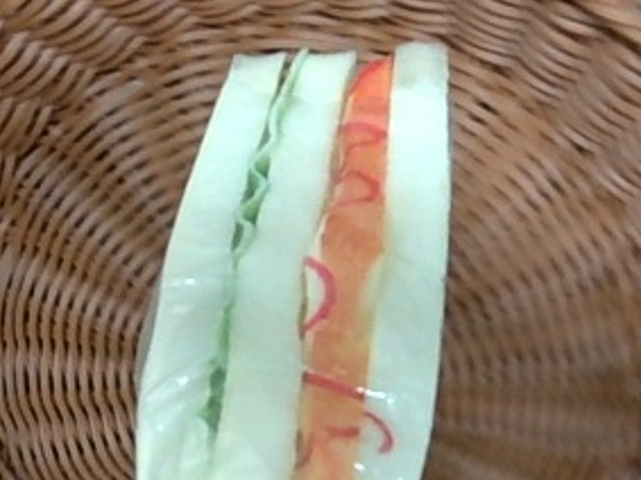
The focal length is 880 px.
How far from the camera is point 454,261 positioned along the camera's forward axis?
270 millimetres

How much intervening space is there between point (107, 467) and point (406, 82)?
18.4 cm

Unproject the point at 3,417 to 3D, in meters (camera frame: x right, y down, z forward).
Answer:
(-0.109, 0.061, 0.299)

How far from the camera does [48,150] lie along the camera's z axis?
28.2cm

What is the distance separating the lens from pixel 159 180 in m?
0.276

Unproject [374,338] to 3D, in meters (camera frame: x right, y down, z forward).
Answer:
(0.009, 0.016, 0.143)

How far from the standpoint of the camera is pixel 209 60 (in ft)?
0.890

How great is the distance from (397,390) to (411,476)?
0.046ft

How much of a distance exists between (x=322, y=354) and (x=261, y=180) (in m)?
0.036

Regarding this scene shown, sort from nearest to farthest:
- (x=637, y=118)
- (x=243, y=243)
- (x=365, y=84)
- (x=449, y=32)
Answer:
(x=243, y=243)
(x=365, y=84)
(x=637, y=118)
(x=449, y=32)

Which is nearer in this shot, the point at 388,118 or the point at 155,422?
the point at 155,422

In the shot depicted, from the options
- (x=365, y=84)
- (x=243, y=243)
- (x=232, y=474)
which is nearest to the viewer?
(x=232, y=474)

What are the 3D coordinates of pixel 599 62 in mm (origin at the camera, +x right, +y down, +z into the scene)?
(71, -45, 227)

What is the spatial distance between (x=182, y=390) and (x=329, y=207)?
42 millimetres

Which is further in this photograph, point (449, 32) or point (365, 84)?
point (449, 32)

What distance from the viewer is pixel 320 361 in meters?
0.142

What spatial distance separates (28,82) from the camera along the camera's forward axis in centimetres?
26.3

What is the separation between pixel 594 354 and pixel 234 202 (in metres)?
0.157

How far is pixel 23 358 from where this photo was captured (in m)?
0.293

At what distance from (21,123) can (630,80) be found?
0.577ft

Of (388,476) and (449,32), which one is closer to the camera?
(388,476)

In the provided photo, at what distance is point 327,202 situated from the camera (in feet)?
0.518

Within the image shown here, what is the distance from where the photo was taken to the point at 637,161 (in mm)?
244
